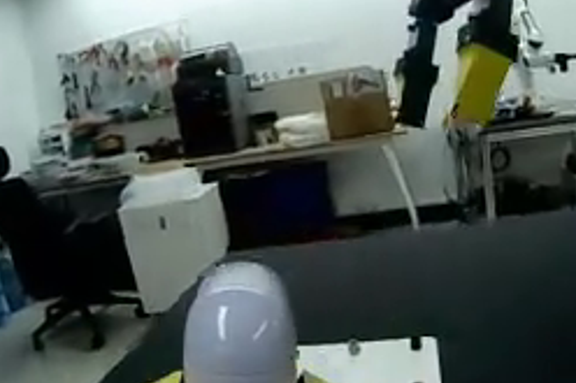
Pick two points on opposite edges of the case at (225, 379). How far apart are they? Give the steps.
Physical span ≈ 2.2 cm
Edges: (182, 379), (296, 379)
Span in the image = 296 - 182 = 114 px
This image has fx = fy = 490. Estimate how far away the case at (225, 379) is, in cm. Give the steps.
Depth = focal length · physical span / span in the image = 490 · 2.2 / 114 = 9.5 cm
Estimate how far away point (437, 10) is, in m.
0.284
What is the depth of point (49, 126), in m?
3.796
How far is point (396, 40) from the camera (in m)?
2.892
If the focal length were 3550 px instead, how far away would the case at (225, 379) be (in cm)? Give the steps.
Depth = focal length · physical span / span in the image = 3550 · 2.2 / 114 = 68.5 cm
